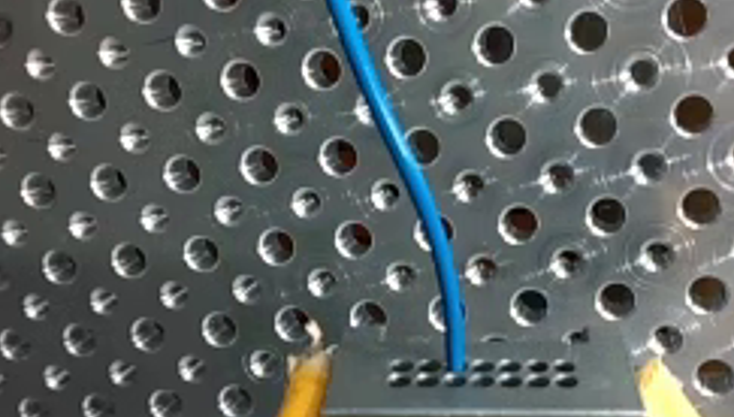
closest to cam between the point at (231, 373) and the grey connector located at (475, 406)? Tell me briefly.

Should be the grey connector located at (475, 406).

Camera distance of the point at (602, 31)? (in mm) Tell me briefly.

That's 192 mm.

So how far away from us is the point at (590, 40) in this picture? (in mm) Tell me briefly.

I'd say 193 mm.

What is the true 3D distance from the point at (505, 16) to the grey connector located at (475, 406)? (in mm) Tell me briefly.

The distance is about 101 mm.

